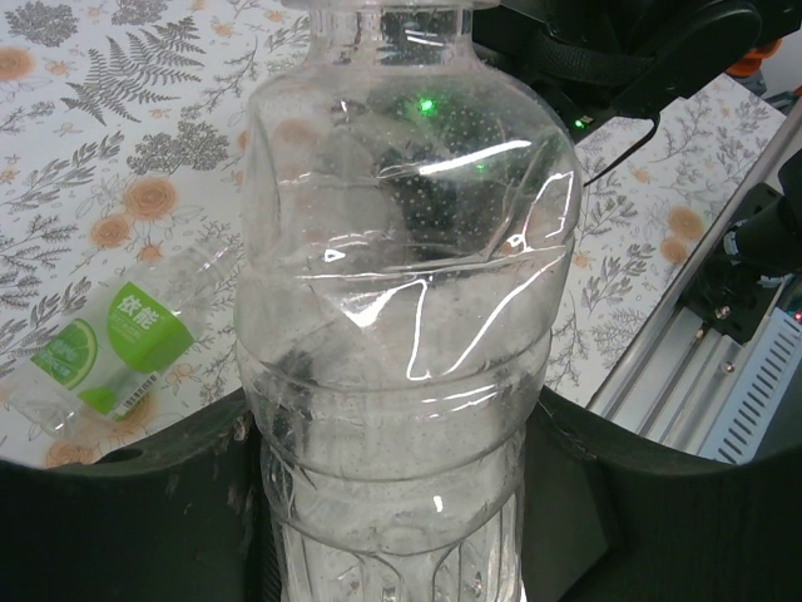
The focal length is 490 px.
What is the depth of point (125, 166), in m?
0.416
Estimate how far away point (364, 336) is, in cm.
6.5
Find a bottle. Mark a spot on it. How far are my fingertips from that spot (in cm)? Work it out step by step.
Where the fingertips would meet: at (400, 364), depth ≈ 14.9 cm
Bottle: at (102, 363), depth ≈ 29.6 cm
Forward = object depth − fingertip depth = 29.6 − 14.9 = 14.7 cm
Right of the fingertips ≈ -18.0 cm
Down from the fingertips ≈ 1.8 cm
Total distance = √(forward² + right² + down²) = √(14.7² + (-18.0)² + 1.8²) = 23.3 cm
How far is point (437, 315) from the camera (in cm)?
6.5
